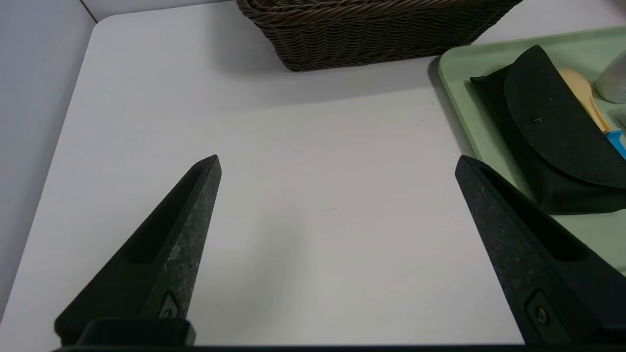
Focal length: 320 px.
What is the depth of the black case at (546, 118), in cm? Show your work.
Actual size ≈ 15.9 cm
Endpoints: (515, 60), (598, 213)
Size in the image = √((598 - 515)² + (213 - 60)²) = 174 px
Depth = focal length × actual size / size in the image = 320 × 15.9 / 174 = 29.2 cm
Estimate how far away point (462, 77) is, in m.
0.35
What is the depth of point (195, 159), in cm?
32.2
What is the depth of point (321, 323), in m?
0.24
